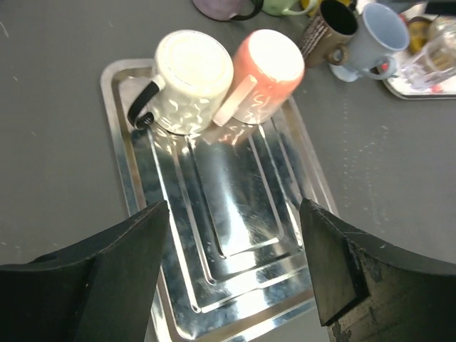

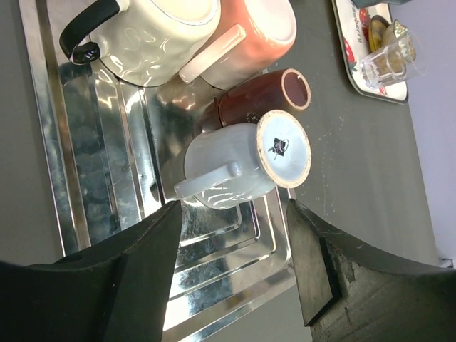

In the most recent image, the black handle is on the left.
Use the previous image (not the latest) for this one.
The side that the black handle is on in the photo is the left.
